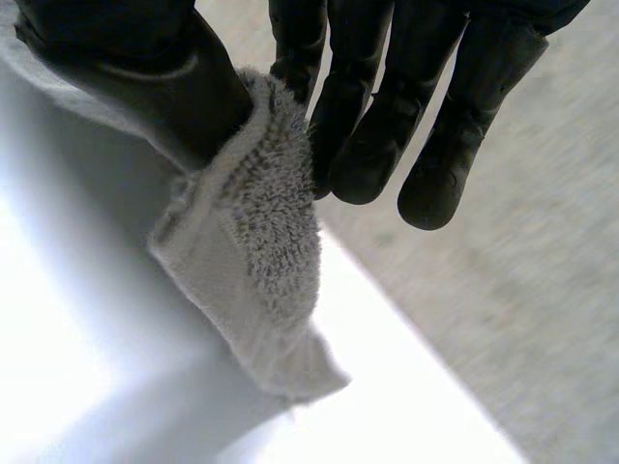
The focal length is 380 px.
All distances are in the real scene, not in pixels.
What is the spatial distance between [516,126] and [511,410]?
0.432 metres

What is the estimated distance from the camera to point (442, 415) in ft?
1.682

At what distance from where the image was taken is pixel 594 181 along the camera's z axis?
0.513 m

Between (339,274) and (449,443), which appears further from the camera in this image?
(339,274)

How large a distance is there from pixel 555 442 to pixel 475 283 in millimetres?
254

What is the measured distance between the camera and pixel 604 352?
52.1 centimetres

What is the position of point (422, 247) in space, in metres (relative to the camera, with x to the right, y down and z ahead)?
(0.193, 0.032, 0.634)

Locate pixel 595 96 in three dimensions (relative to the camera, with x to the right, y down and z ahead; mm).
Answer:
(388, -178, 507)

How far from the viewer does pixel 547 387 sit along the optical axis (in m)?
0.557

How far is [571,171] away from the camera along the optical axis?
525 millimetres

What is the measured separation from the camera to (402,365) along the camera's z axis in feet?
1.800

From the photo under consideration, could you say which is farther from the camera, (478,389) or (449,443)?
(478,389)

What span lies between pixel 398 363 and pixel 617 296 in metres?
0.307

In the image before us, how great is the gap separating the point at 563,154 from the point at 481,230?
5.97 inches

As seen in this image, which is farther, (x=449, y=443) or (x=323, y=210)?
(x=323, y=210)

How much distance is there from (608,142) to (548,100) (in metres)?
0.095

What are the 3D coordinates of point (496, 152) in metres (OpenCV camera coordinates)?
(0.286, -0.115, 0.569)

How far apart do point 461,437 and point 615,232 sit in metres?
0.342

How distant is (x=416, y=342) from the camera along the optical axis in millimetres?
624

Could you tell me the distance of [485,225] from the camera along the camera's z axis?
0.584 meters

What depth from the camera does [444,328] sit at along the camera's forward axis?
0.624 m
